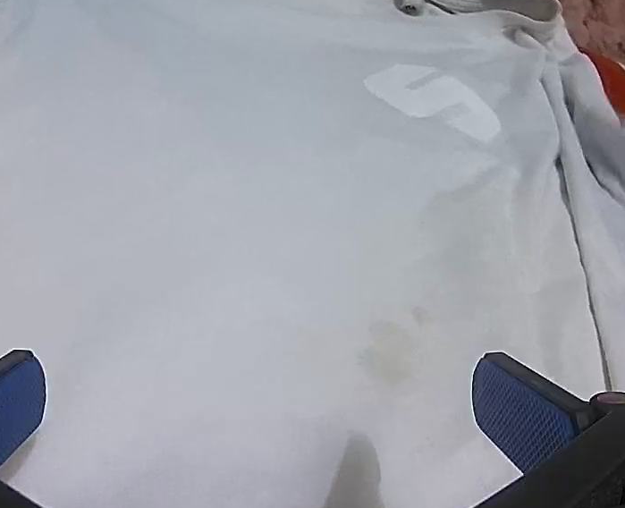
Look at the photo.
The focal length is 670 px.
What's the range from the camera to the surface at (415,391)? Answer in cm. 25.1 cm, roughly.
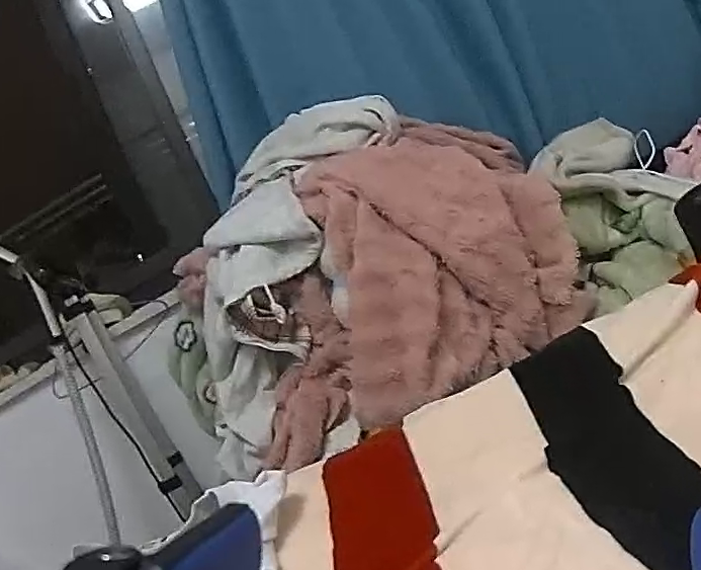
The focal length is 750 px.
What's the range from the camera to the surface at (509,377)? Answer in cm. 70.8 cm, roughly.
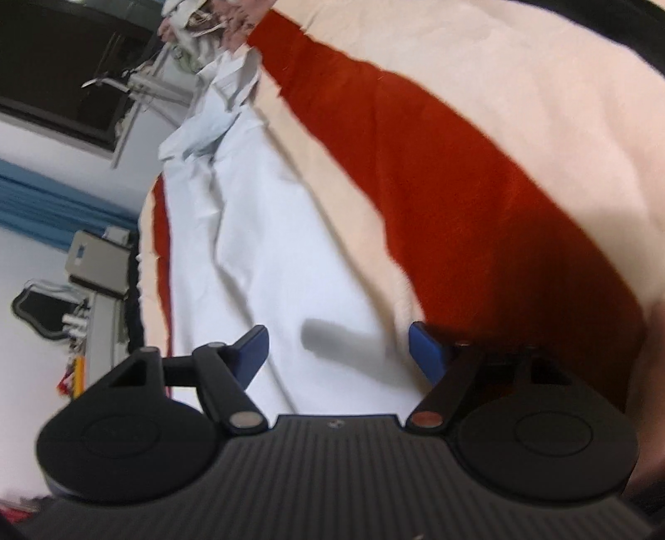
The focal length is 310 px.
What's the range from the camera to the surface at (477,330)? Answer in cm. 12.8 cm, roughly.
